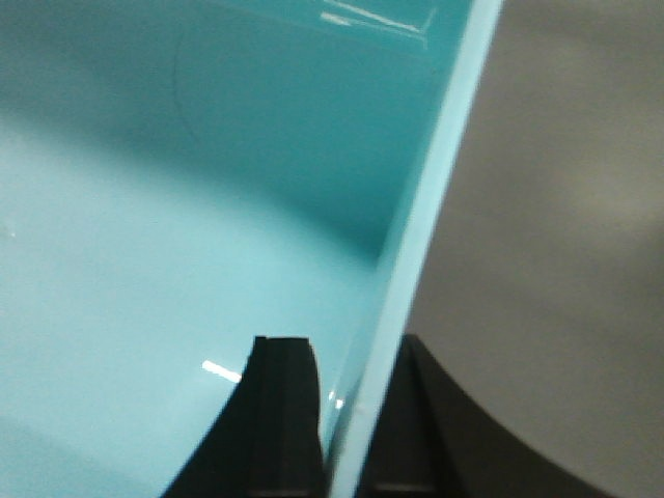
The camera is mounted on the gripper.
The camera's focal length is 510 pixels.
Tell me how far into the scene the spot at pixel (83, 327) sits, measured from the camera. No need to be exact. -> 8 in, roughly.
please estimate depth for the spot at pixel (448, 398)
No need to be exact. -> I'd estimate 3 in.
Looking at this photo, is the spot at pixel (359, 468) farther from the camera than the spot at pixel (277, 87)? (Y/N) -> N
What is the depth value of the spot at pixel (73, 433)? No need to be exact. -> Approximately 8 in.
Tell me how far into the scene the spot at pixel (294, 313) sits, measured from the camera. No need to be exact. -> I'd say 8 in.
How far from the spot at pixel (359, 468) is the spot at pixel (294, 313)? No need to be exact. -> 5 in
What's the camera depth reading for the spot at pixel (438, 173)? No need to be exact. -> Estimated at 4 in.
